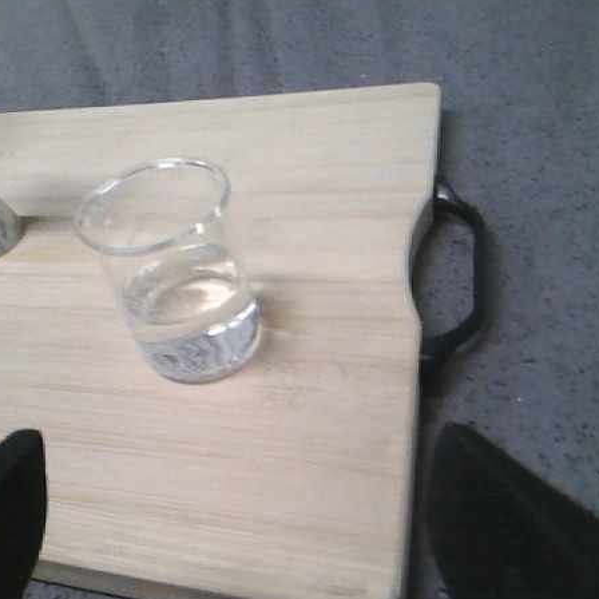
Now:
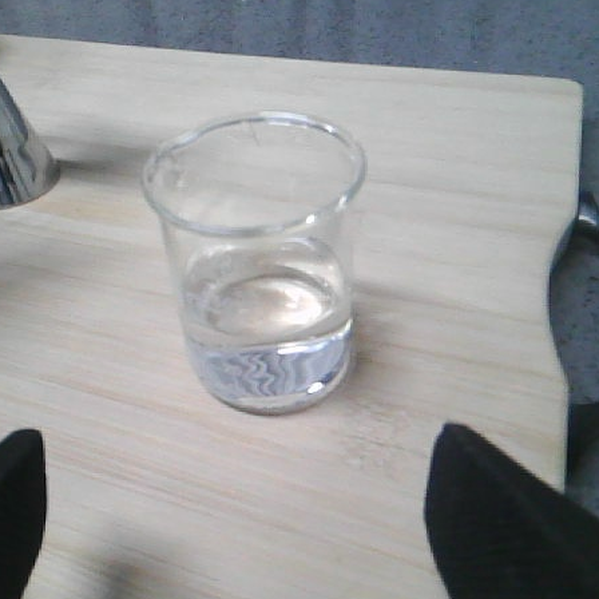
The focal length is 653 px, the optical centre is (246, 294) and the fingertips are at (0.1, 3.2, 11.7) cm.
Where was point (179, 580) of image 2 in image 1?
[151, 502]
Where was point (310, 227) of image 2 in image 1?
[201, 236]
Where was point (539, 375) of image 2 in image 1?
[400, 320]
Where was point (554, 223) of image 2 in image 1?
[413, 204]
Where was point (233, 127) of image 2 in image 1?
[138, 174]
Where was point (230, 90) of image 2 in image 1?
[158, 134]
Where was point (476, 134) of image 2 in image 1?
[355, 141]
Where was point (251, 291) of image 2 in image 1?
[180, 293]
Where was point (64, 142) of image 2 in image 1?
[26, 201]
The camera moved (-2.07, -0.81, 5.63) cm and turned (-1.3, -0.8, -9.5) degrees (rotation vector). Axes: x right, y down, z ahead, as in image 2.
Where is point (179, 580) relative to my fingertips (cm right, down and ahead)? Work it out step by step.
Match in image 1: (151, 502)
Lens distortion: small
With the camera's turn undone = (151, 502) rotated by (1.3, 0.8, 9.5) degrees = (129, 468)
Parallax in y = 468 - 580 = -112 px
Pixels from centre = 468 - 294 = 174 px
Depth = (focal length · move down - pixels from centre · move ahead) / parallax = (653 · (-0.81) - 174 · 5.63) / (-112) = (-528.93 - 979.62) / (-112) = -1508.55 / (-112) = 13.5 cm
Right of the camera = (x - centre x) · depth / focal length = (179 - 246) · 13.5 / 653 = -1.4 cm
Down from the camera = (y - centre y) · depth / focal length = (580 - 294) · 13.5 / 653 = 5.9 cm
Offset = (right, down, depth) - fingertips = (-1.4, 5.9, 13.5) - (0.1, 3.2, 11.7) = (-1.5, 2.7, 1.8) cm
Between the fingers? no
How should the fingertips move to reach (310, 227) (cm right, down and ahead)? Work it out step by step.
Match in image 1: (201, 236)
Lens distortion: small
With the camera's turn undone = (201, 236) rotated by (1.3, 0.8, 9.5) degrees = (221, 215)
Parallax in x = 221 - 310 = -89 px
Pixels from centre = 221 - 246 = -25 px
Depth = (focal length · move right - pixels from centre · move ahead) / parallax = (653 · (-2.07) - (-25) · 5.63) / (-89) = (-1351.71 - (-140.75)) / (-89) = -1210.96 / (-89) = 13.6 cm
Right of the camera = (x - centre x) · depth / focal length = (310 - 246) · 13.6 / 653 = 1.3 cm
Down from the camera = (y - centre y) · depth / focal length = (227 - 294) · 13.6 / 653 = -1.4 cm
Offset = (right, down, depth) - fingertips = (1.3, -1.4, 13.6) - (0.1, 3.2, 11.7) = (1.2, -4.6, 1.9) cm
Between the fingers? no
